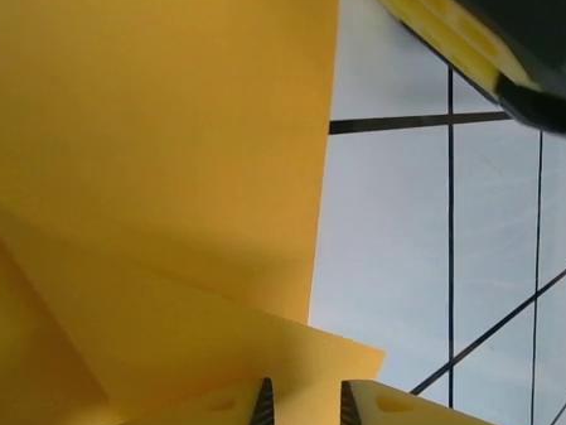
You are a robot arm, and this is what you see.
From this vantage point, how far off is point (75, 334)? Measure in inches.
approximately 4 inches
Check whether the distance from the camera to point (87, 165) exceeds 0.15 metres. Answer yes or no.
no
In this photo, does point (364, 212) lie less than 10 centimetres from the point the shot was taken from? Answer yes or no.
no
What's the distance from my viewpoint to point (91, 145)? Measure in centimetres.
approximately 9 centimetres
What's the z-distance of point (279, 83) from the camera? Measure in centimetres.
approximately 12 centimetres
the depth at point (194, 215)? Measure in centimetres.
approximately 11 centimetres
